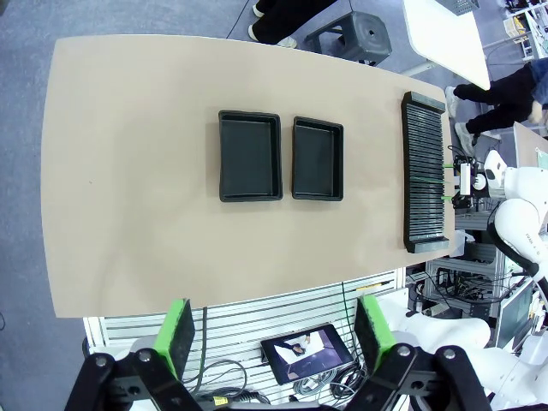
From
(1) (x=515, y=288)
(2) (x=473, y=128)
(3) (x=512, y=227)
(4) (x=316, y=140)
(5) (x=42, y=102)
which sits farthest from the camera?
(2) (x=473, y=128)

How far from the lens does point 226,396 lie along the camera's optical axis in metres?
0.78

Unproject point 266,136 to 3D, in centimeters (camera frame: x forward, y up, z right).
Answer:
(67.8, 16.4, -1.6)

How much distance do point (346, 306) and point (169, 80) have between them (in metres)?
0.82

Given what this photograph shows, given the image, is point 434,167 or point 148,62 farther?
point 434,167

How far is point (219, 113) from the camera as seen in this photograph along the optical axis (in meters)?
0.60

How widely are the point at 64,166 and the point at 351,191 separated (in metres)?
0.67

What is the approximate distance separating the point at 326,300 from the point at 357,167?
0.42 meters

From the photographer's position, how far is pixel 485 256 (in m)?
1.86

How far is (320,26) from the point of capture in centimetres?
173.6

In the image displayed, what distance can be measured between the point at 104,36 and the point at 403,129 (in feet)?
2.75

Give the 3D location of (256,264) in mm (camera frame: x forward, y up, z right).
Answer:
(679, -121, -39)

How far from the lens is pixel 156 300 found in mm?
590

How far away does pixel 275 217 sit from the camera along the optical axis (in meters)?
0.69

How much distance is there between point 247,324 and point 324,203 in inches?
15.66

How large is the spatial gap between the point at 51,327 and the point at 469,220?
252.1 cm

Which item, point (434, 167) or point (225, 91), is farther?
point (434, 167)

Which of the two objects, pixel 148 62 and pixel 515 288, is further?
pixel 515 288

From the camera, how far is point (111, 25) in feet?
4.04

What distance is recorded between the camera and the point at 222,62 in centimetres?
63.0

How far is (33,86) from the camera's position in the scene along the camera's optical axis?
1.08m

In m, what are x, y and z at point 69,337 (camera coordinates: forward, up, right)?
(1.211, -0.642, -1.023)

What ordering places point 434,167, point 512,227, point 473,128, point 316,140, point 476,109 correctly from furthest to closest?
point 476,109, point 473,128, point 434,167, point 316,140, point 512,227
